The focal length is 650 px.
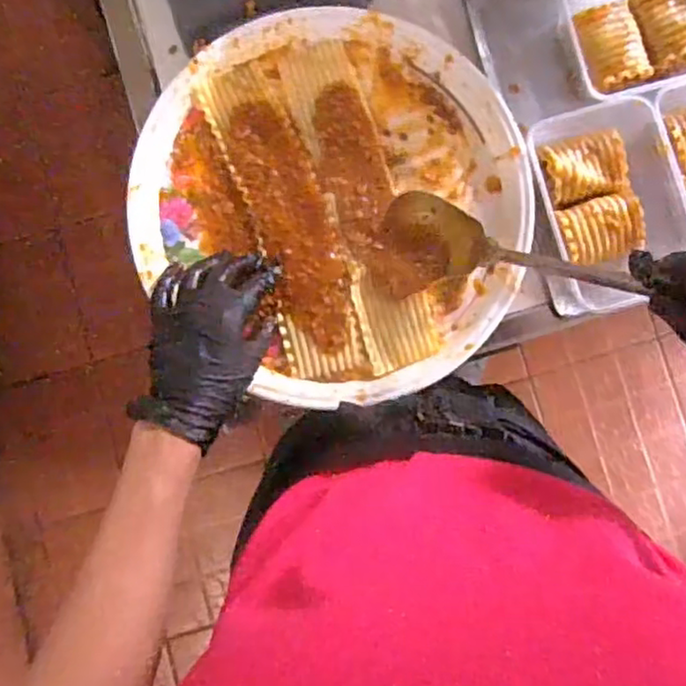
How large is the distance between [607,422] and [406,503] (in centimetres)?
121.4

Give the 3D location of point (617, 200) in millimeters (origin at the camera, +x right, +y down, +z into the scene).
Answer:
(242, -127, 564)

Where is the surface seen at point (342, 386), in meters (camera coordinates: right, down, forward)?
(0.000, 0.036, 0.578)

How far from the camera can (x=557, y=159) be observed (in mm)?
562

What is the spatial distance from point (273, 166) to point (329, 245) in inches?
3.48

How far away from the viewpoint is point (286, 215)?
0.58 metres

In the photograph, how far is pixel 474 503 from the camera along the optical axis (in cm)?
37.3

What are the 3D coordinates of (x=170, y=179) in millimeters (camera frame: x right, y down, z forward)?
(-157, -151, 583)

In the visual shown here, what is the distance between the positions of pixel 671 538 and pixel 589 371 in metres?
0.41

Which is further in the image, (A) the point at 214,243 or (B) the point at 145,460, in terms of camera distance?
(A) the point at 214,243

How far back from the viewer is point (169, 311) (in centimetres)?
51.9

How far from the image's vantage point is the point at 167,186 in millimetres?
583

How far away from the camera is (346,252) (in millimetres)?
585

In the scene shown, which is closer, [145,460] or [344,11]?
[145,460]

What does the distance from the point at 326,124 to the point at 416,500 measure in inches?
14.10

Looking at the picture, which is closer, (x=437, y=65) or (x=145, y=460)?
(x=145, y=460)

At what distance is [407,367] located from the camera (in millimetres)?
589

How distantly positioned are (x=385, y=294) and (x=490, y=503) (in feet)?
0.84

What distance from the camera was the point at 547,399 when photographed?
1480 millimetres

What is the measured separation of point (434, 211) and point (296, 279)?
0.449ft

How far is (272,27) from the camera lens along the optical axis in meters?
0.56
